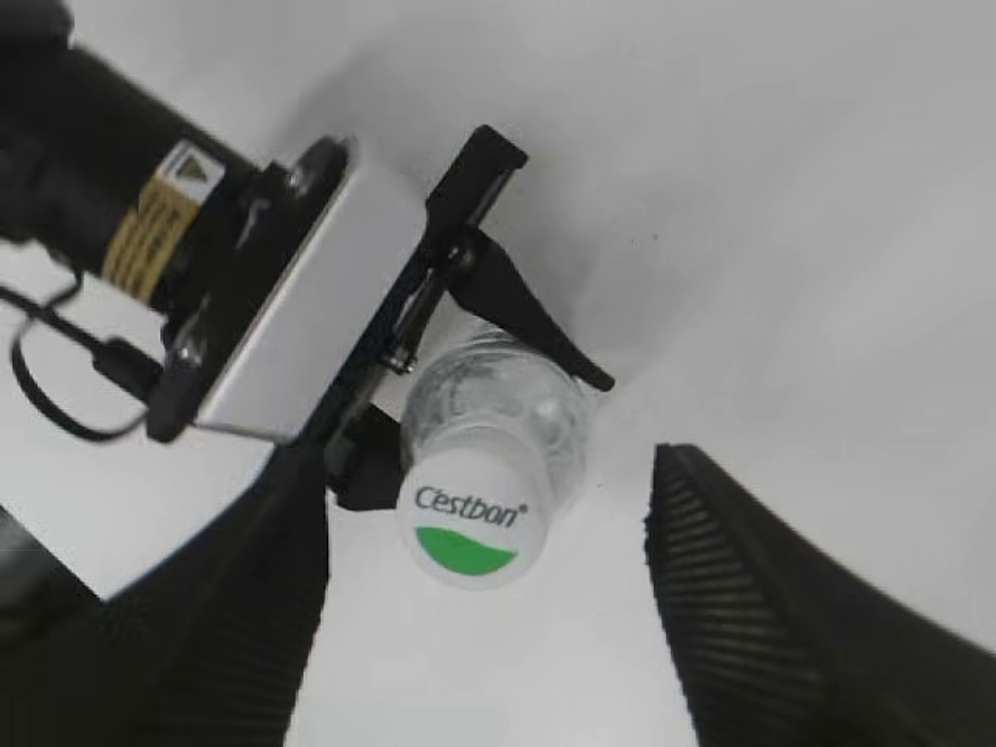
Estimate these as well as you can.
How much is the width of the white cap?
0.032 metres

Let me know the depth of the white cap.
0.154 metres

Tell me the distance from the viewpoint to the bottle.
0.172 metres

